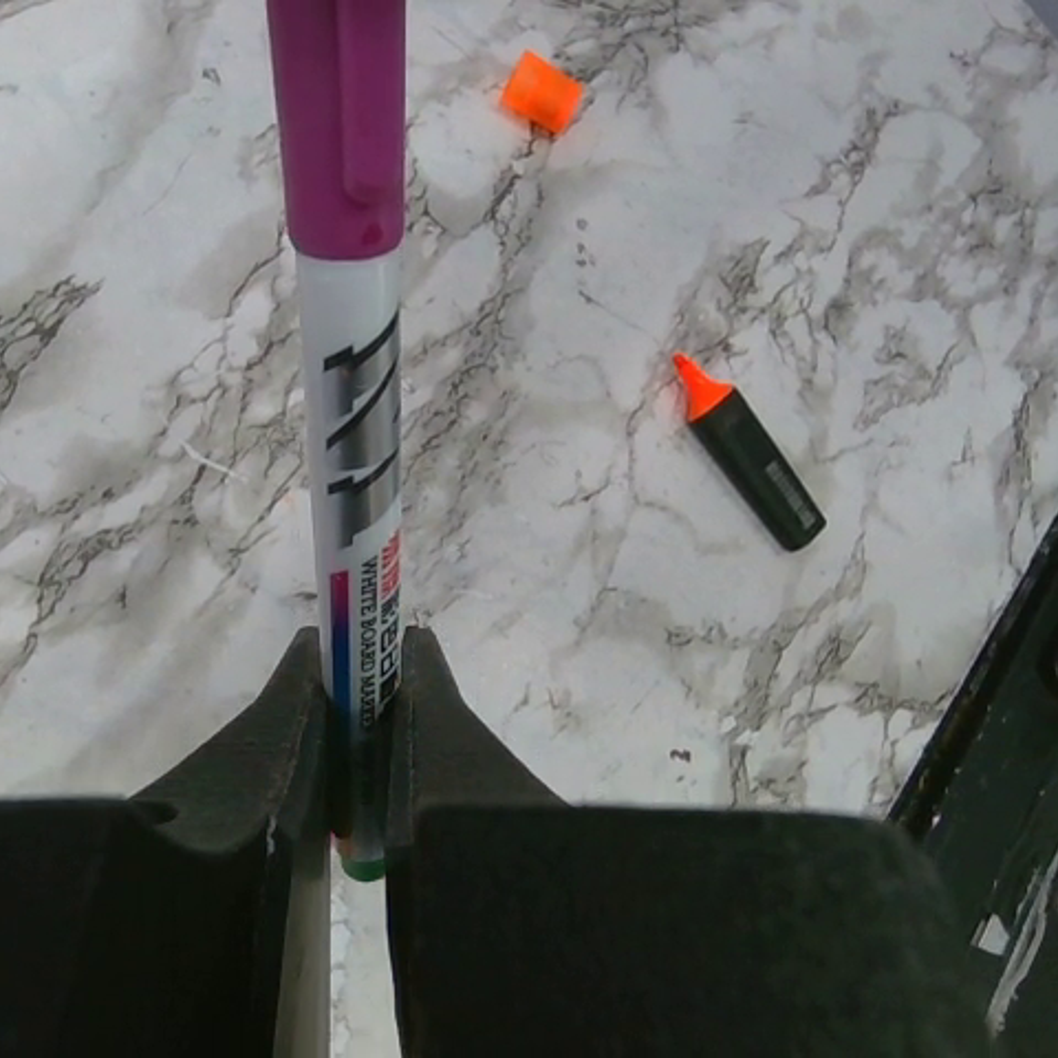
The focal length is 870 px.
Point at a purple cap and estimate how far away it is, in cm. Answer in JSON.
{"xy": [340, 49], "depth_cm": 6.9}
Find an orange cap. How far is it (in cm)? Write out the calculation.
Location: (541, 93)
Opposite edges: (512, 76), (573, 111)
Size in pixels = √((573 - 512)² + (111 - 76)²) = 70 px
True size ≈ 3.1 cm
Depth = focal length · true size / size in pixels = 870 · 3.1 / 70 = 38.5 cm
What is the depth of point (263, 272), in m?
0.33
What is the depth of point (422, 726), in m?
0.10
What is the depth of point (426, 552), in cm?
32.7
